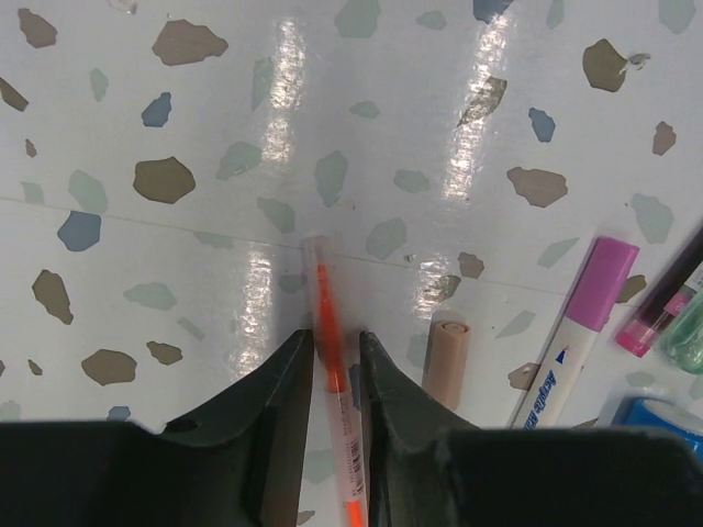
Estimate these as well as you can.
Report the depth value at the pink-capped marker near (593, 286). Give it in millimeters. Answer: 143 millimeters
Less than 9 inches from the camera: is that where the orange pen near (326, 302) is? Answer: yes
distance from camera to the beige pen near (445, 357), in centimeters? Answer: 14.8 centimeters
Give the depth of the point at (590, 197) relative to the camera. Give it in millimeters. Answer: 141 millimeters
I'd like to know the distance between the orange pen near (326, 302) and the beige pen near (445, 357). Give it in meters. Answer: 0.045 meters
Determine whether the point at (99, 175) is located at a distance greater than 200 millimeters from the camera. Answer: no
